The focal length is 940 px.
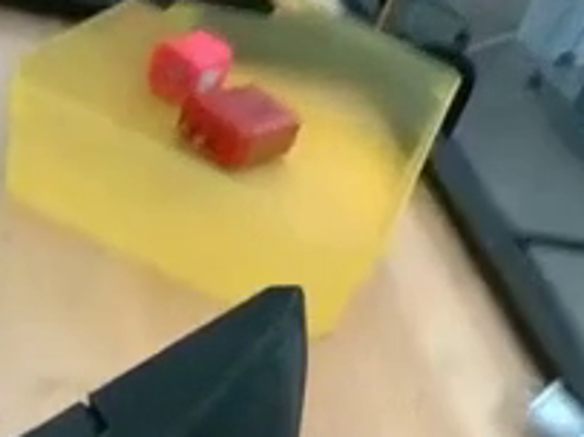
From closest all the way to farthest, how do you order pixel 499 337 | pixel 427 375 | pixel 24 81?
pixel 24 81
pixel 427 375
pixel 499 337

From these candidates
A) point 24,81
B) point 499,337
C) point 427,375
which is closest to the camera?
point 24,81

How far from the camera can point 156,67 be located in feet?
1.829

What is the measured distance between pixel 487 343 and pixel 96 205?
213 mm

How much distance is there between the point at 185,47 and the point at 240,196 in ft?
0.573

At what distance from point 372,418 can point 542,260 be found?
208.9 cm

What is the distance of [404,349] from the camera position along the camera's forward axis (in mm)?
466

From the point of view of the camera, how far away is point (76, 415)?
7.7cm

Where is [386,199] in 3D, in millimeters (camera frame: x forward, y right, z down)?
(580, 61, -12)

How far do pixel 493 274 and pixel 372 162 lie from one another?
0.414 feet

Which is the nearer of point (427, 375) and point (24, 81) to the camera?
point (24, 81)

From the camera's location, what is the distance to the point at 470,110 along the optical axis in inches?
120.79

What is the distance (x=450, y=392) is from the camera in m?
0.452

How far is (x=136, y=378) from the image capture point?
83mm

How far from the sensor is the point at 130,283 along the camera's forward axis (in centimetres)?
43.7

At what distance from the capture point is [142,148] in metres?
0.414

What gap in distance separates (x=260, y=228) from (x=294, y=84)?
0.818ft

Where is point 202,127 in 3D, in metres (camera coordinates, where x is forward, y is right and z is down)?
(0.534, -0.048, -0.051)

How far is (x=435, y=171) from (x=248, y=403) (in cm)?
53.4

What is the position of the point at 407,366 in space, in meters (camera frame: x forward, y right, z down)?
(0.457, 0.057, 0.072)

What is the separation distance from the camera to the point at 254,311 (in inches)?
3.89

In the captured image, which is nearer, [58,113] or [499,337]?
[58,113]
